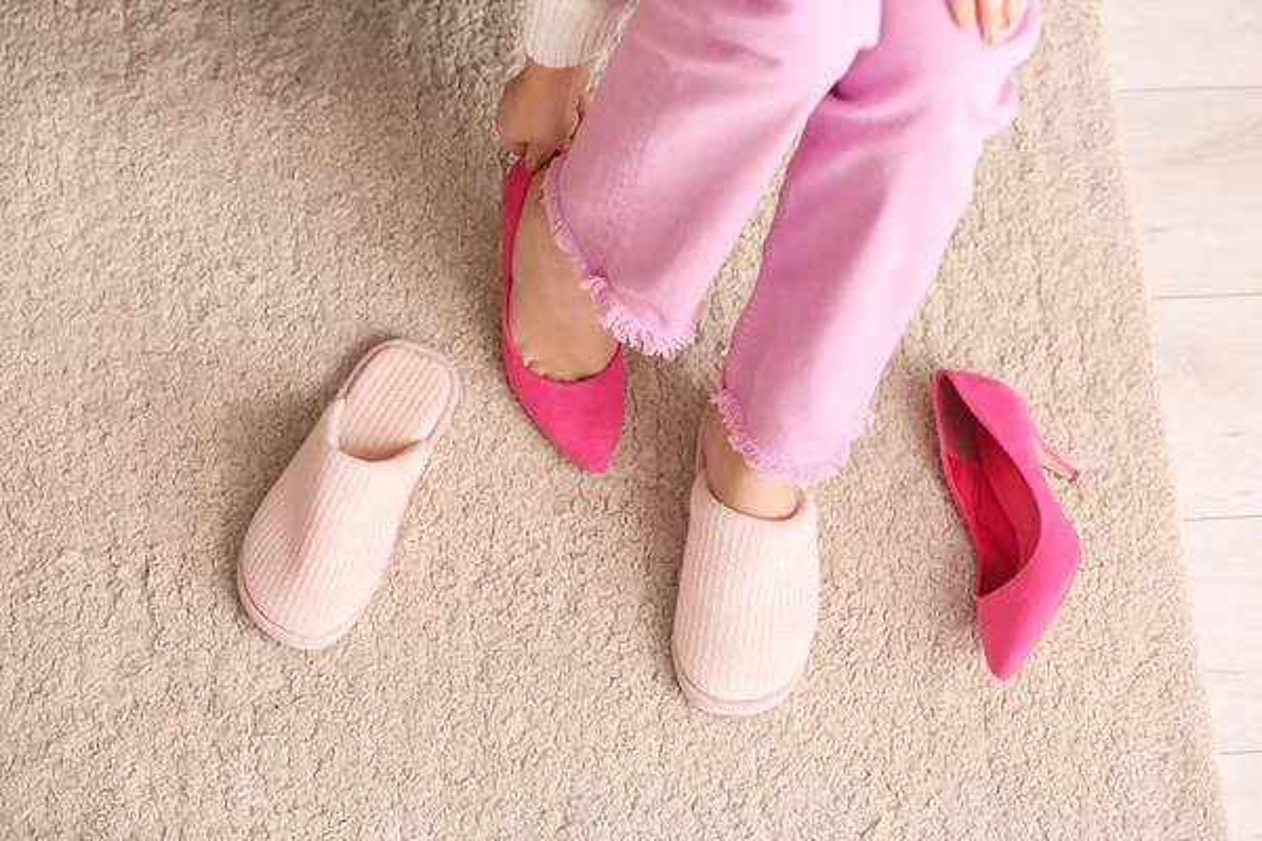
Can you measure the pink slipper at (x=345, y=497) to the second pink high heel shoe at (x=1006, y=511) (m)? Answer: Roughly 0.506 m in a straight line.
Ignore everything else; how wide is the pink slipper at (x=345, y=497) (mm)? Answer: Looks like 92 mm.
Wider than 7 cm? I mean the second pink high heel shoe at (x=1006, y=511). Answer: yes
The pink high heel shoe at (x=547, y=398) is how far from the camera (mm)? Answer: About 1416 mm from the camera.
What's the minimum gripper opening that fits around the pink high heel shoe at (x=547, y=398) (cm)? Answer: It's about 8.9 cm across.
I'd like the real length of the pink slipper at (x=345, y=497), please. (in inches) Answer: I make the pink slipper at (x=345, y=497) about 9.4 in.
